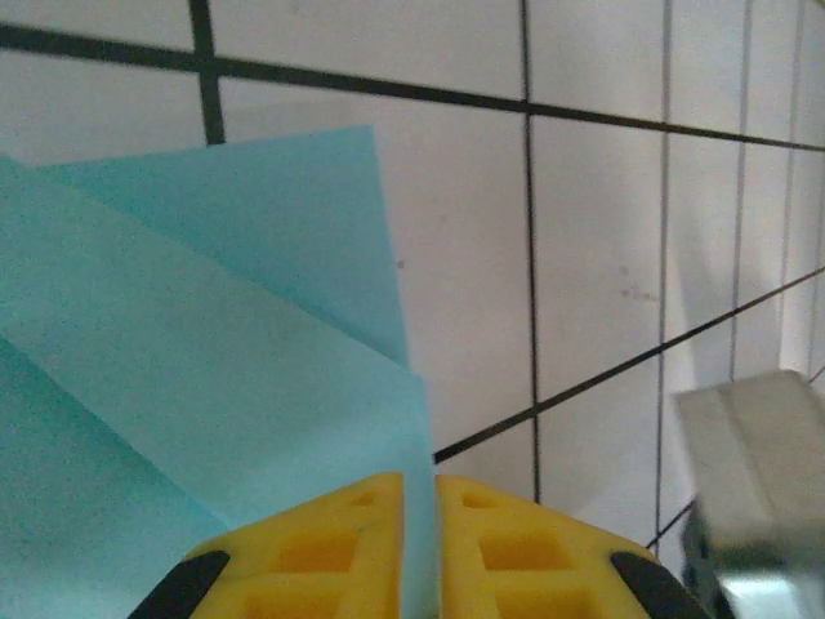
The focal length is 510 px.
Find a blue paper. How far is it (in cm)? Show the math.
Location: (262, 409)
Opposite edges: (168, 476), (269, 295)
Apparent size = √((269 − 168)² + (476 − 295)²) = 207 px
Real size ≈ 4.0 cm
Distance from the camera = focal length × real size ÷ apparent size = 510 × 4.0 ÷ 207 = 9.9 cm
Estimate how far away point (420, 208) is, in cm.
13.5
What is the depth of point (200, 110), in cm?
9.6
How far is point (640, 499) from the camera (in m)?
0.241
